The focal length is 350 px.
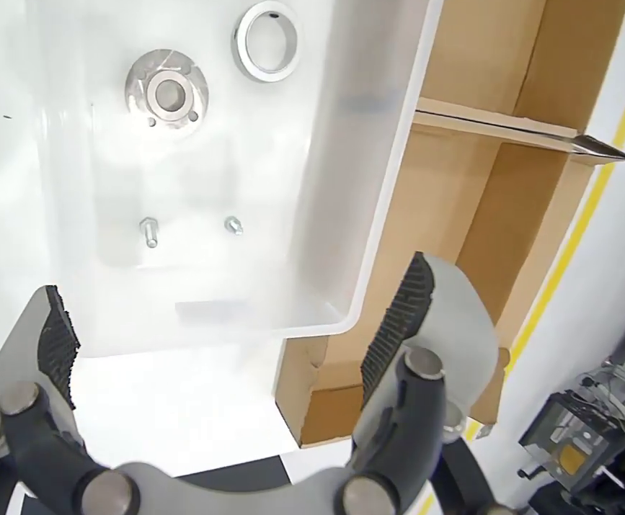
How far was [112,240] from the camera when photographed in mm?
248

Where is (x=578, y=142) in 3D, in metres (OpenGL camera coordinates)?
(0.240, 0.104, -0.352)

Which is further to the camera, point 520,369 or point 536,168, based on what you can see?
point 520,369

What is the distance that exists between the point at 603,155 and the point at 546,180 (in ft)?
0.17

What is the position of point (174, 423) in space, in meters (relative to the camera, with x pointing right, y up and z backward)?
(-0.152, -0.183, -0.354)

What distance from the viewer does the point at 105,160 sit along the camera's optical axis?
0.735ft

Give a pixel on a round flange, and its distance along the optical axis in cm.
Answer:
(169, 94), 21.1 cm

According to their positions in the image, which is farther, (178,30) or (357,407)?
(357,407)

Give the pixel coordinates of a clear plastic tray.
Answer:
(370,243)

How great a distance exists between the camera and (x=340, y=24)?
25.8 cm

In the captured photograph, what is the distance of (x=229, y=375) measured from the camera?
35.9 cm

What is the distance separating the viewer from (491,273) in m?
0.41

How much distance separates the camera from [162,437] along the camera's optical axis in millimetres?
355

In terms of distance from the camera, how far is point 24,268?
0.23 m

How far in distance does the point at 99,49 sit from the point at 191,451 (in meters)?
0.41

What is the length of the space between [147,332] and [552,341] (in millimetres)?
2576

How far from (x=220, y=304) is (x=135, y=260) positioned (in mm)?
83

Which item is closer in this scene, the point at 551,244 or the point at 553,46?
the point at 553,46

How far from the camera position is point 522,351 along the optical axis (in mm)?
2159
